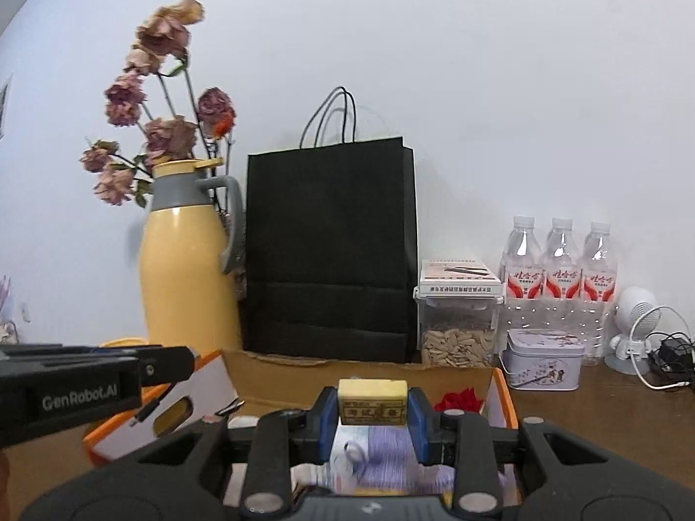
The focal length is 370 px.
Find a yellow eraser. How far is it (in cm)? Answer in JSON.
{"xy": [372, 401], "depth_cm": 13.6}
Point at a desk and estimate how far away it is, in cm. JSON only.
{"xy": [642, 427], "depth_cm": 33.1}
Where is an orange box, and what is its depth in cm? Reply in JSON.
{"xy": [501, 393], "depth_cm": 31.2}
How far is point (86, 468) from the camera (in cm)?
27.0
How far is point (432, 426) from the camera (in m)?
0.10
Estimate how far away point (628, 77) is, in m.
0.40
